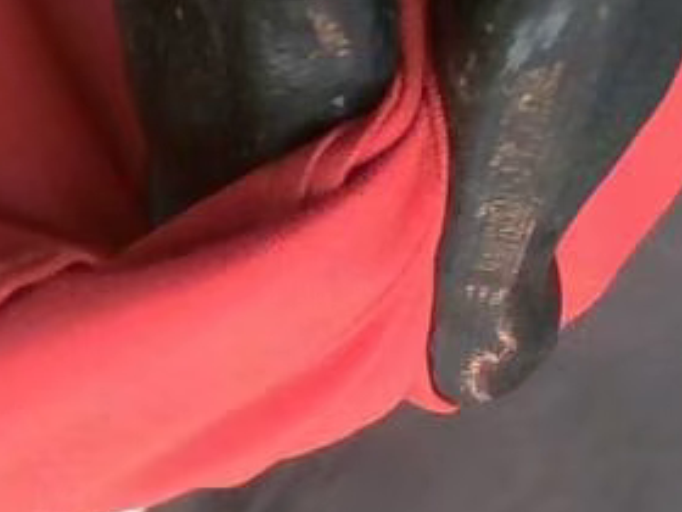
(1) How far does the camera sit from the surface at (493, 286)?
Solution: About 7.0 cm from the camera.
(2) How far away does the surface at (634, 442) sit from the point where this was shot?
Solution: About 54.4 cm.
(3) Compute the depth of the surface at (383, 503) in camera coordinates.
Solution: It's roughly 59.3 cm from the lens.
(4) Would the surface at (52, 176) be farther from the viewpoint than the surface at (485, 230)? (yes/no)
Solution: yes
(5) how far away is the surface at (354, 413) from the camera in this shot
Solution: About 7.8 cm from the camera.
